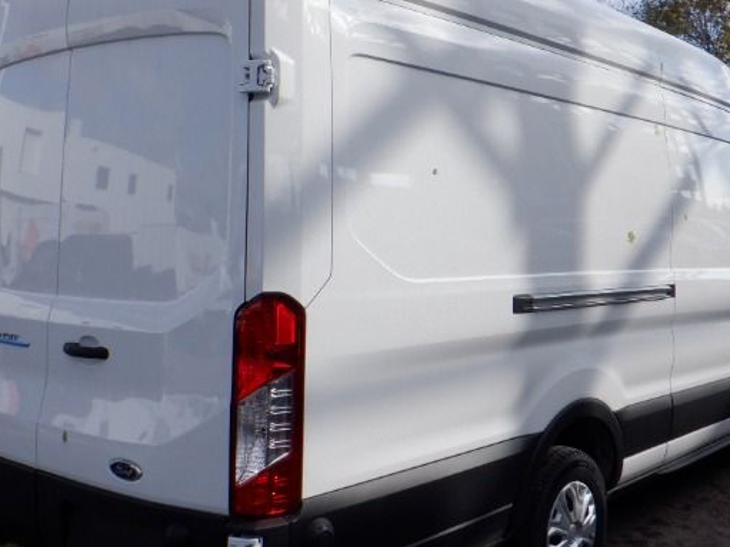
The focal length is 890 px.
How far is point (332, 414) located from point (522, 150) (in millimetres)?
1333

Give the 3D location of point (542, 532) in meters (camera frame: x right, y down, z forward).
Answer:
(0.68, 0.99, 3.43)

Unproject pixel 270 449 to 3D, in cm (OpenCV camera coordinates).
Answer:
(-26, 49, 255)

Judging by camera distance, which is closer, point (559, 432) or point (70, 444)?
point (70, 444)

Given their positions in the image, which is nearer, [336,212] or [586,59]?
[336,212]

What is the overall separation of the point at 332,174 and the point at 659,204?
7.08ft

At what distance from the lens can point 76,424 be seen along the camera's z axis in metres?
2.95

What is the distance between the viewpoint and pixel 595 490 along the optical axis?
374cm

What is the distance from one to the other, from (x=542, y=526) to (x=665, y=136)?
79.0 inches

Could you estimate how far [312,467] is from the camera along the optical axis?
8.55 feet

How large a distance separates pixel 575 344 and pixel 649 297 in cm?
68

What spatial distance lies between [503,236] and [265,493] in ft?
4.27

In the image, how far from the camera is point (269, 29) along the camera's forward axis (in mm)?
2525

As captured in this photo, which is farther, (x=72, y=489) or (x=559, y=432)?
(x=559, y=432)

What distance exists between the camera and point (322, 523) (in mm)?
2628

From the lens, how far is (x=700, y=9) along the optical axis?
2651cm

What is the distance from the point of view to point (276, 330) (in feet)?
8.26

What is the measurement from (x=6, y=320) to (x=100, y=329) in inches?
22.8

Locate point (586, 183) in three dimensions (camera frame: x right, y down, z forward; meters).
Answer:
(0.93, -0.38, 3.71)

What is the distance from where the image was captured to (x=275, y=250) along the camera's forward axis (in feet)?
8.26

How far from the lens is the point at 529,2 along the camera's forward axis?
350 cm
